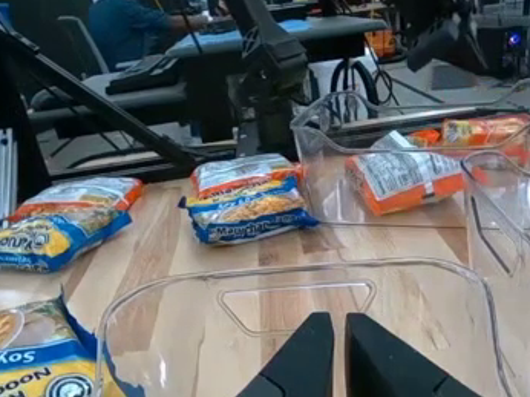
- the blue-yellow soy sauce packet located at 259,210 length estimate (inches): 4.6
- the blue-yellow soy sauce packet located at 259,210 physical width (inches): 2.2
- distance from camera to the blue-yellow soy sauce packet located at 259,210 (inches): 20.3
